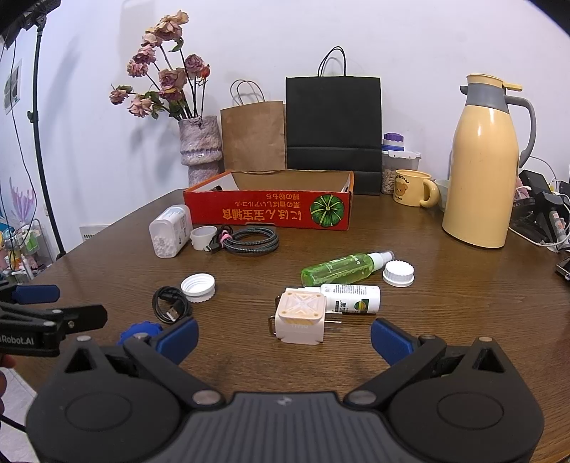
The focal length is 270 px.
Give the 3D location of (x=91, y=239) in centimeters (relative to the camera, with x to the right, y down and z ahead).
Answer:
(-46.3, -4.2, 50.7)

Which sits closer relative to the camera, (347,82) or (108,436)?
(108,436)

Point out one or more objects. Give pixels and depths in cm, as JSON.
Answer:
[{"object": "white bottle", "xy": [350, 298], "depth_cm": 25.2}, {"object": "white cap", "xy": [398, 272], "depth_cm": 30.1}, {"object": "yellow thermos", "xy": [482, 160], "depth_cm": 32.4}, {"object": "bear mug", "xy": [413, 187], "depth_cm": 56.5}, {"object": "cream plug adapter", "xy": [299, 316], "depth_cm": 22.0}, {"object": "green spray bottle", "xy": [343, 268], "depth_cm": 29.2}]

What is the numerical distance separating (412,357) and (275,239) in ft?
1.132

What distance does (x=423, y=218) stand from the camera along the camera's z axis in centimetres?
50.4

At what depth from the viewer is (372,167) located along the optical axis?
0.642 metres

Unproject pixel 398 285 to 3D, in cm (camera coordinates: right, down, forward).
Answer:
(13.6, 3.4, 29.9)

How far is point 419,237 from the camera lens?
1.398ft

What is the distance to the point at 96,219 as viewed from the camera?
3.561 ft

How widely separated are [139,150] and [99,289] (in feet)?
2.586

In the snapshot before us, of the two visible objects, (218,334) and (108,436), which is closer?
(108,436)

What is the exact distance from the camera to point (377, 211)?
54.9 cm

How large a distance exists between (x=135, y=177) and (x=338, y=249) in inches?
36.79

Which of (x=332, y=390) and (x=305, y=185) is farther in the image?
(x=305, y=185)

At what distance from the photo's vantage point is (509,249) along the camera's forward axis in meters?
0.368

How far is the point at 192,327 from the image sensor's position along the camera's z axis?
0.401 ft

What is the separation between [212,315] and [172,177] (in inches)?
31.57

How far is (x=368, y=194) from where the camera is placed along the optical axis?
673mm
